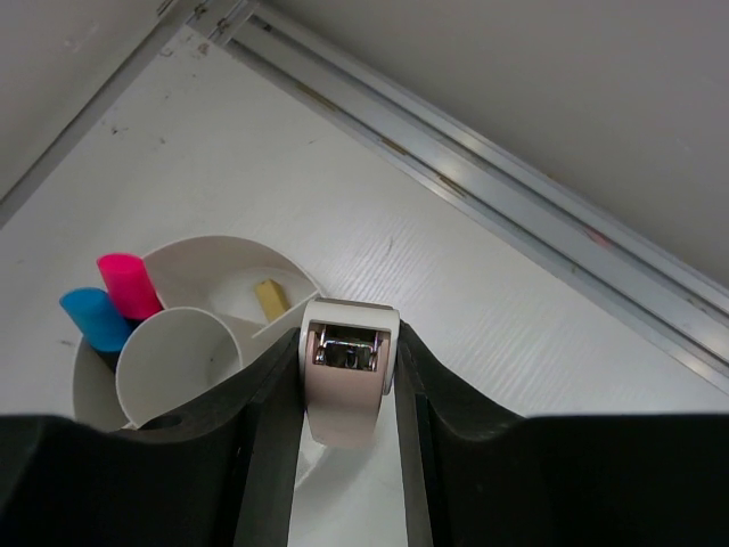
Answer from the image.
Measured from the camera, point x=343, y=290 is 0.328 m away.
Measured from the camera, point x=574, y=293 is 0.311 m away.
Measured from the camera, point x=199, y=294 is 0.289 m away.
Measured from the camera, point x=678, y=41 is 0.216 m away.
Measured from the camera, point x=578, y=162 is 0.323 m away.
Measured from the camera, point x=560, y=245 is 0.323 m away.
